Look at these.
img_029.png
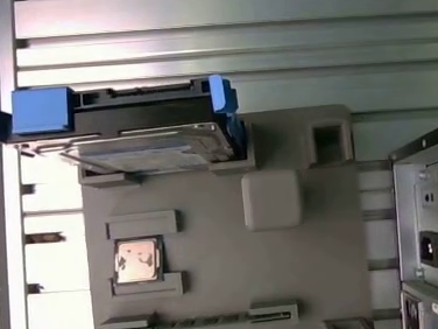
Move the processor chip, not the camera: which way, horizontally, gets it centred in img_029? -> Right
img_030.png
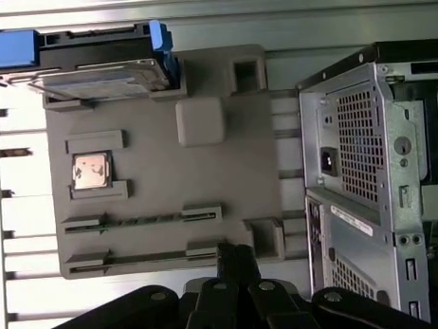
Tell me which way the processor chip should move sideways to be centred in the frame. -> Right
